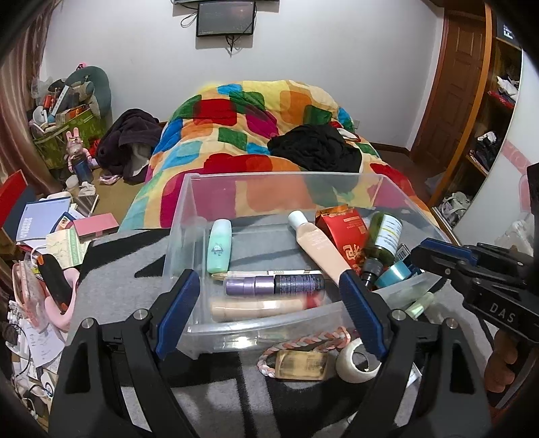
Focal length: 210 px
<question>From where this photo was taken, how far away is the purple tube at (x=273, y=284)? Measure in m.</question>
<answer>0.168 m</answer>
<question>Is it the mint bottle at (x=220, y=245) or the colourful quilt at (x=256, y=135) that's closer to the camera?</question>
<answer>the mint bottle</answer>
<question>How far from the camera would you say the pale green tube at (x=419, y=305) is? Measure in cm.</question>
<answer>16.0 cm</answer>
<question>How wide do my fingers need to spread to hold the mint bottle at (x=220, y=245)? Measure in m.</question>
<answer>0.025 m</answer>
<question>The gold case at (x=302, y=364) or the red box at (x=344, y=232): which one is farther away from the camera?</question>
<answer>the red box</answer>
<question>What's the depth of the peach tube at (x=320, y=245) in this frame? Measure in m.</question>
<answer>0.214 m</answer>
